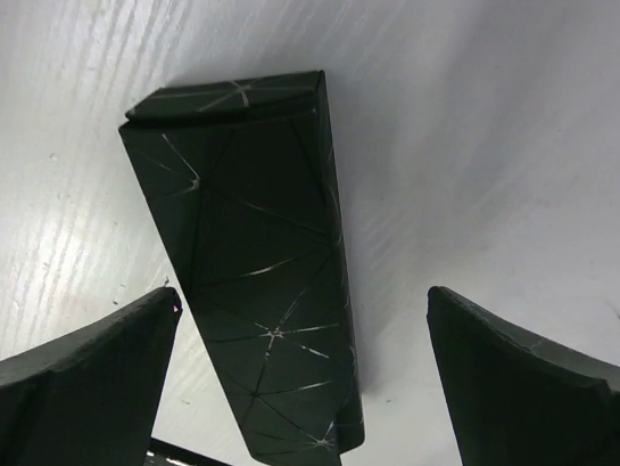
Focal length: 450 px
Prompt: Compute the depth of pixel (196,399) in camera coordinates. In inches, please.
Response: 9.0 in

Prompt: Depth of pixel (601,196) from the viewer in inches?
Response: 6.0 in

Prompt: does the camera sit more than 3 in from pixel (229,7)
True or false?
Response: true

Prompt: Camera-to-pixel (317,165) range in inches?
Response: 4.4 in

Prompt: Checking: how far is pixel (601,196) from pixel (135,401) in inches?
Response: 6.3 in

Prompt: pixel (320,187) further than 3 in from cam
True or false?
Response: true

